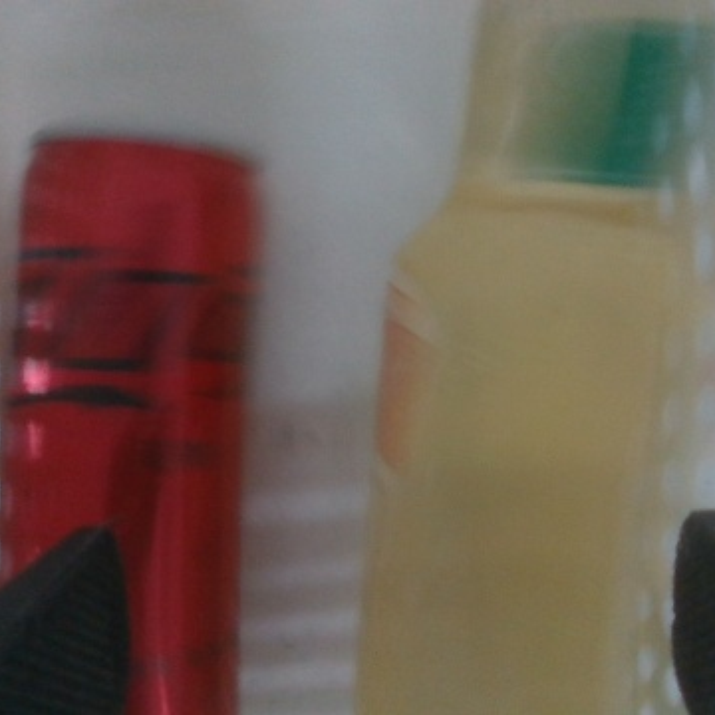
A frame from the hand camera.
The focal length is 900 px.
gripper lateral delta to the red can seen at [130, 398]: 0.06 m to the left
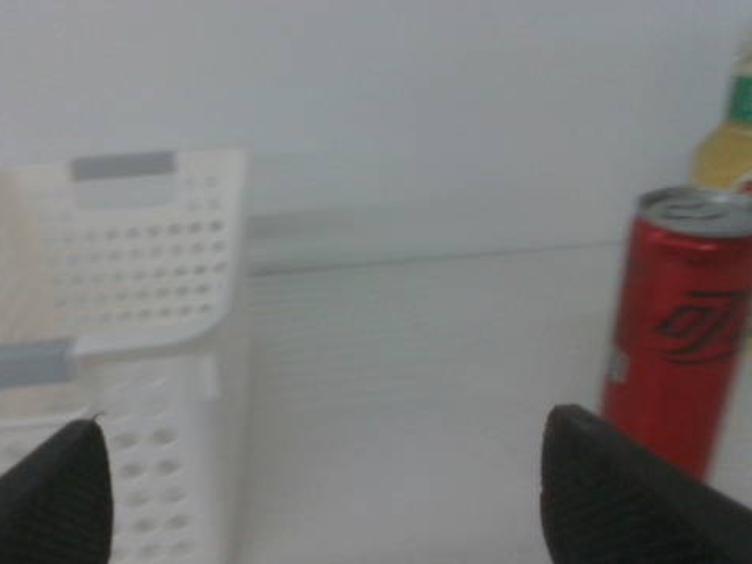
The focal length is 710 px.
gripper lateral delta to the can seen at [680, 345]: 0.16 m to the right
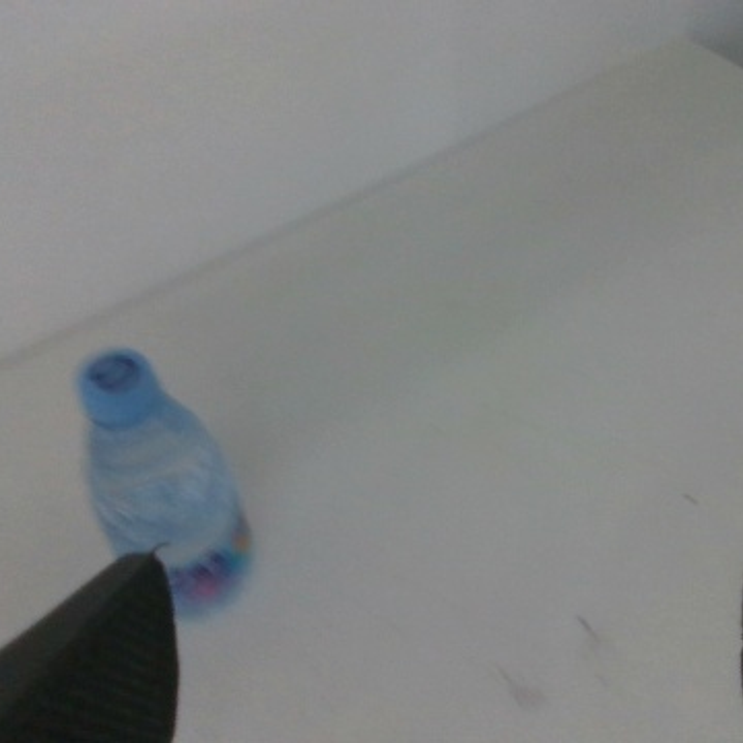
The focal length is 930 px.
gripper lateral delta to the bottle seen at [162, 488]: 0.12 m to the left
